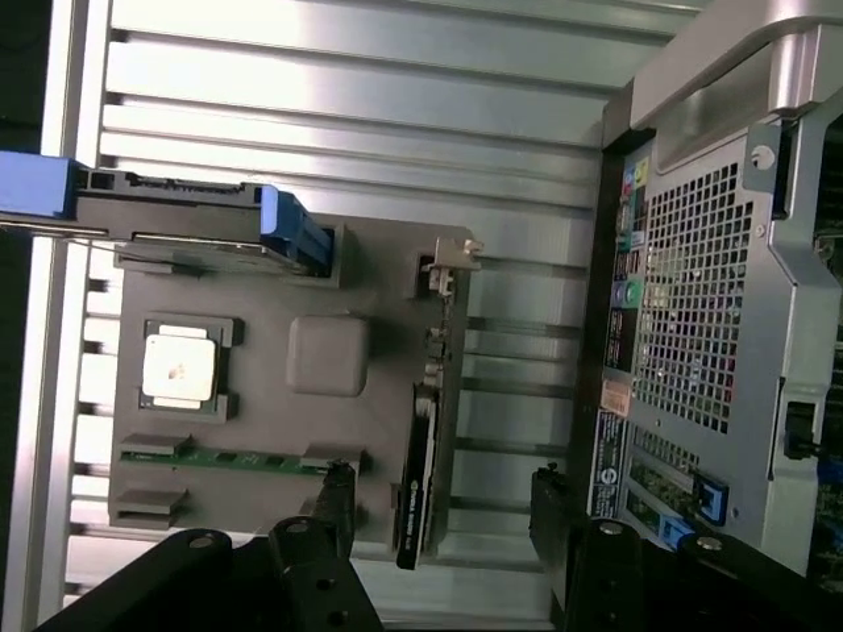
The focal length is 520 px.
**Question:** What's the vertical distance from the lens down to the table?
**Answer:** It's 0.339 m up.

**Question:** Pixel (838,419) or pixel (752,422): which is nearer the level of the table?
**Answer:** Pixel (838,419) is lower.

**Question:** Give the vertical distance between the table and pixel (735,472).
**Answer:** Its height is 0.151 m.

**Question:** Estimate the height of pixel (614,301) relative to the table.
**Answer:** Its height is 0.024 m.

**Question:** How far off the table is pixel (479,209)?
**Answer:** It's 0.000 m up.

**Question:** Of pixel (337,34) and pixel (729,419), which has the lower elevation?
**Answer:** Pixel (337,34) is lower.

